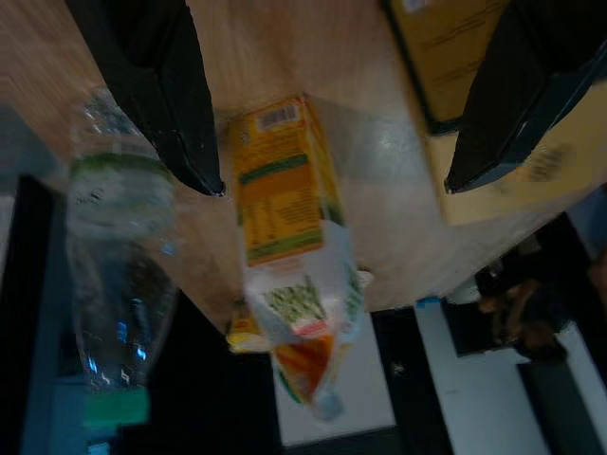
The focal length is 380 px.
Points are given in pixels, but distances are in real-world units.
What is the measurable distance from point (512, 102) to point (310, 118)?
21.9 centimetres

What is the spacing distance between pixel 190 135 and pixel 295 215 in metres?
0.166

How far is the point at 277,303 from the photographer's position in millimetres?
234

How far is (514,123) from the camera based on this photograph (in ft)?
0.256

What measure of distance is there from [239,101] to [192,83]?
21.8cm

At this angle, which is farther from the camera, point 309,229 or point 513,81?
point 309,229

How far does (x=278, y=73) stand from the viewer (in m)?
0.271

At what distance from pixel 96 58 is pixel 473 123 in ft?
0.280

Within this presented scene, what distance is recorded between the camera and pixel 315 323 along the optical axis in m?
0.231

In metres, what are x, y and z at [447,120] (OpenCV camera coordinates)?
(0.059, -0.045, 0.152)

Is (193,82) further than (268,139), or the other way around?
(268,139)

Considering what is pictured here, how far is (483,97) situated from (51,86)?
264mm

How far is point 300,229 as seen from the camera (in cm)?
24.3

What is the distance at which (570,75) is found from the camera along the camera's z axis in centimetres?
6.6

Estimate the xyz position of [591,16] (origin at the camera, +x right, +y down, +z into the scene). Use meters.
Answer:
(0.052, -0.039, 0.067)

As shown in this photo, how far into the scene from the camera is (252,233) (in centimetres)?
25.2

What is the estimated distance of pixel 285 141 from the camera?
27.2cm

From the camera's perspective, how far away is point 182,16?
2.89 inches

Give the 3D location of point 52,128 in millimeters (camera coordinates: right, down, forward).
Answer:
(-180, -75, 268)

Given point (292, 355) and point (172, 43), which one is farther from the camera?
point (292, 355)

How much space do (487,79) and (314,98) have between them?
223 mm
